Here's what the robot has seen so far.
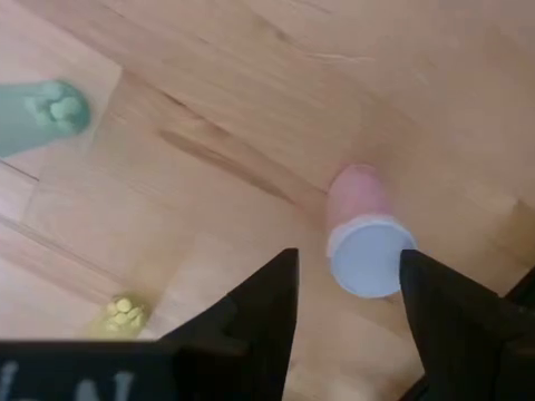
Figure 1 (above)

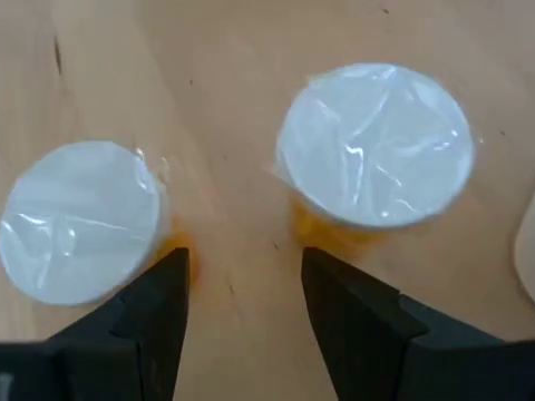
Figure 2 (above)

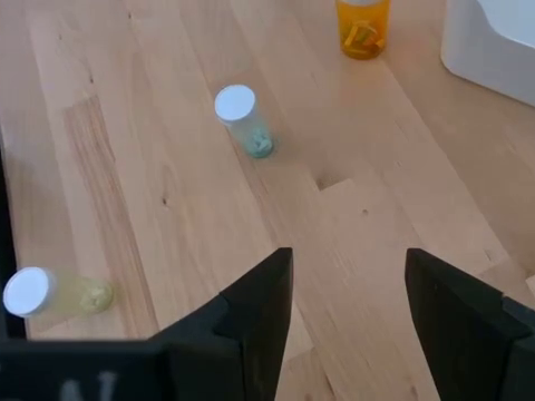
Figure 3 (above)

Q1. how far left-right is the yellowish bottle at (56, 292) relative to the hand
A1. 164 mm to the left

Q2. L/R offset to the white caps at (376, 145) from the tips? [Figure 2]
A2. 27 mm to the right

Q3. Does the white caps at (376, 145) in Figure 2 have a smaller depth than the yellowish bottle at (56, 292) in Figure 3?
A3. yes

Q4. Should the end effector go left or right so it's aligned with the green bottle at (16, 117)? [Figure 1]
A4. left

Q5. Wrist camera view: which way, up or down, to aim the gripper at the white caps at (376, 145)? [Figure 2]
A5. up

